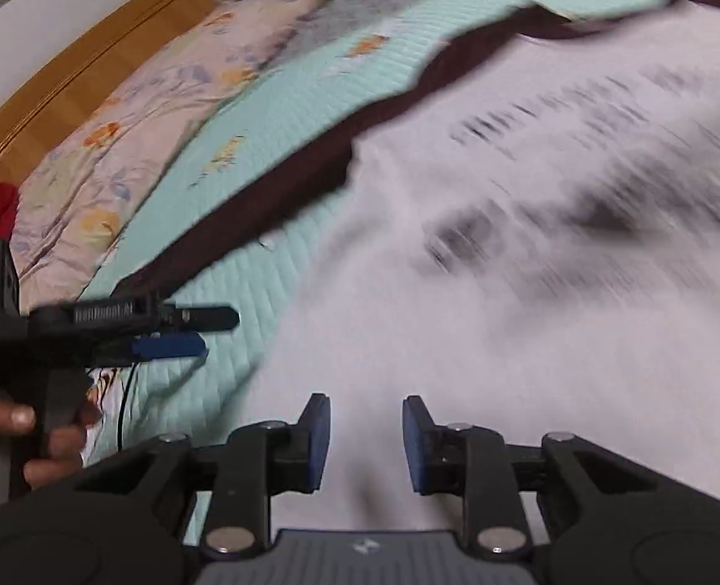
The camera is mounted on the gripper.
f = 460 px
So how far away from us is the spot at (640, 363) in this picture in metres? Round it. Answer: ~0.17 meters
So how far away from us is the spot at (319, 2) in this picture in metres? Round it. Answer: ~1.39 meters
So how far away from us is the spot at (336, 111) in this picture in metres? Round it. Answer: ~0.57 meters
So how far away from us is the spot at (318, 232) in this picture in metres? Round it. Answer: ~0.39 meters
